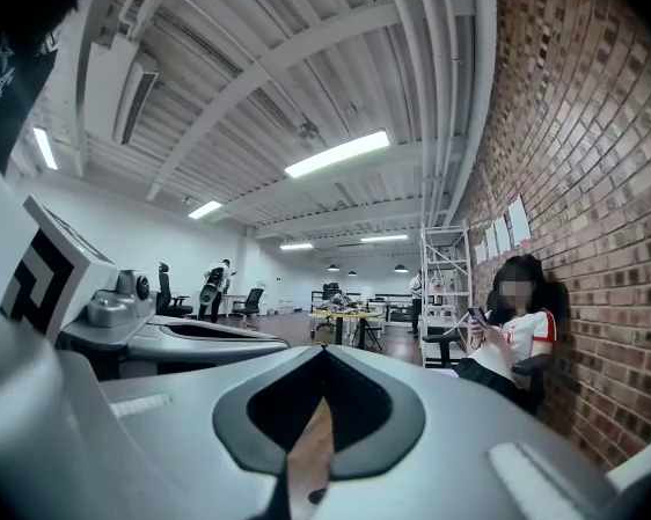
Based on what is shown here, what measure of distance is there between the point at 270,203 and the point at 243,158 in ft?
4.612

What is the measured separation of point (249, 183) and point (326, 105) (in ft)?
6.371

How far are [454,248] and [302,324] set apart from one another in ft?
12.006

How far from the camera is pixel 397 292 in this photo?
177.71 inches

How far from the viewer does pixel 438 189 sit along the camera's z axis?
2130 millimetres

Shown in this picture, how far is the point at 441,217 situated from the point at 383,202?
4.220 ft

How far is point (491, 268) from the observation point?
120.0 cm

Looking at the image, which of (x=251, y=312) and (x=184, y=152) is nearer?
(x=184, y=152)

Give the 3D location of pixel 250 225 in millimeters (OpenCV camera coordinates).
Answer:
(-2156, -1001, 4781)

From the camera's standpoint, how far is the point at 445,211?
9.094 ft

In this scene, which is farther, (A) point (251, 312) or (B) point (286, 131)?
(A) point (251, 312)

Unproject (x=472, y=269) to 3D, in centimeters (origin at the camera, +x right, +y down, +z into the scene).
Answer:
(175.0, 11.3, 171.7)

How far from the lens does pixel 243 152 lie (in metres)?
2.051

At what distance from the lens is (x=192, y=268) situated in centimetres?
342.1

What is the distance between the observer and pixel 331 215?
3.847 m

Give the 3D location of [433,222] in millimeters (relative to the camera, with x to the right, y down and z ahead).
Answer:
(2206, -758, 3177)

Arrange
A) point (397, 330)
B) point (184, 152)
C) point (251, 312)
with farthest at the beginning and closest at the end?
1. point (397, 330)
2. point (251, 312)
3. point (184, 152)

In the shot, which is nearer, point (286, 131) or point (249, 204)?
point (286, 131)

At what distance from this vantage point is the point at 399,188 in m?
2.836

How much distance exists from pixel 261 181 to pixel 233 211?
1011 millimetres

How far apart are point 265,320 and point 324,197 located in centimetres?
331.0

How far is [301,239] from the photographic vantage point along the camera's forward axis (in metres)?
5.019

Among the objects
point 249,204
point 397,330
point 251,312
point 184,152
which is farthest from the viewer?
point 397,330
